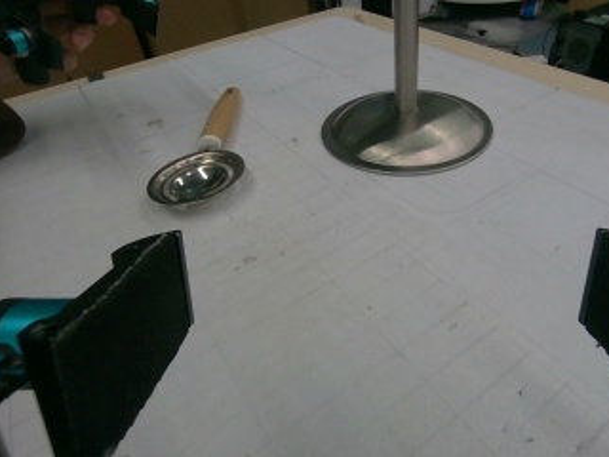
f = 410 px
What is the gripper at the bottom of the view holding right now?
The gripper isn't holding anything; its jaws are open and empty.

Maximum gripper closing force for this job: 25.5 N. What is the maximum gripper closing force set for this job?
The maximum gripper closing force is 25.5 N.

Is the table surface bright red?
No, the table surface is white or pale grey.

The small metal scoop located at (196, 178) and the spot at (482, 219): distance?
It's about 8.3 inches.

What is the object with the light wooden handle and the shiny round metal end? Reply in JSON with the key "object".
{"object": "scoop"}

